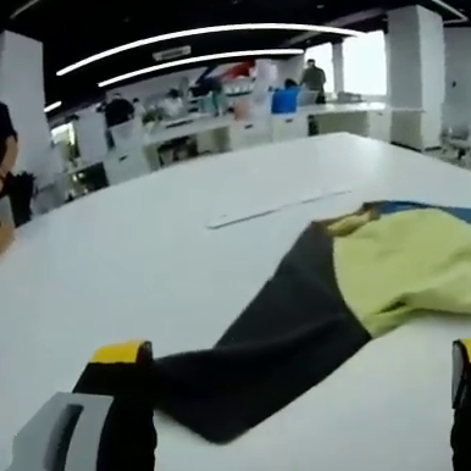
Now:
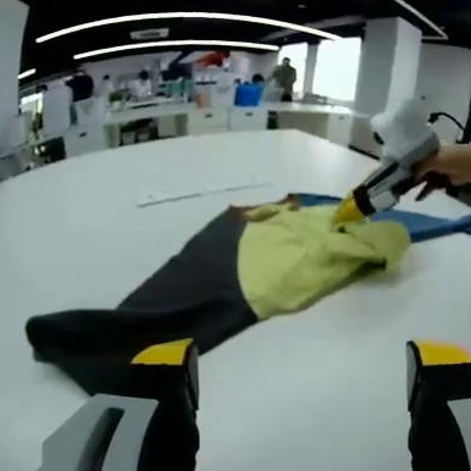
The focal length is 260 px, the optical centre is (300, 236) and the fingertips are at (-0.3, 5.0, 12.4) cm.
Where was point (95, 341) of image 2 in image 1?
[207, 385]
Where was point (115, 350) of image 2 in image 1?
[231, 392]
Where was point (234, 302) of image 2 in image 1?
[346, 322]
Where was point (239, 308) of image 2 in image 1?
[352, 327]
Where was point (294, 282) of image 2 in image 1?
[400, 296]
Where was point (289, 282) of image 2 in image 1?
[395, 296]
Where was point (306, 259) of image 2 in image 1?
[404, 270]
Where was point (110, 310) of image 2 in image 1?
[214, 349]
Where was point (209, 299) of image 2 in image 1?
[322, 322]
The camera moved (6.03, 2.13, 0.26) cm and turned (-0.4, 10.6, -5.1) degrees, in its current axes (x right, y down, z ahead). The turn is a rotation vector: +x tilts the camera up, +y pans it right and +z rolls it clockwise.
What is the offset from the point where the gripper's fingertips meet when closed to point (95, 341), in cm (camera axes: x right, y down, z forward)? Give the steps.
Match in image 1: (207, 385)
Lens distortion: too large to triangulate
Depth by eye ≈ 15.9 cm
Right of the camera ≈ -17.9 cm
Down from the camera ≈ 9.1 cm
From the fingertips = (right, down, depth) - fingertips = (-17.9, 9.1, 15.9) - (-0.3, 5.0, 12.4) = (-17.6, 4.1, 3.5) cm
Would the fingertips close on that exact spot? no
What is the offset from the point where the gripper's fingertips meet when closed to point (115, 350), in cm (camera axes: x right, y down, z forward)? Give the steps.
Match in image 1: (231, 392)
Lens distortion: too large to triangulate
Depth by eye ≈ 16.7 cm
Right of the camera ≈ -16.2 cm
Down from the camera ≈ 10.0 cm
From the fingertips = (right, down, depth) - fingertips = (-16.2, 10.0, 16.7) - (-0.3, 5.0, 12.4) = (-15.9, 5.0, 4.3) cm
Would the fingertips close on that exact spot? no
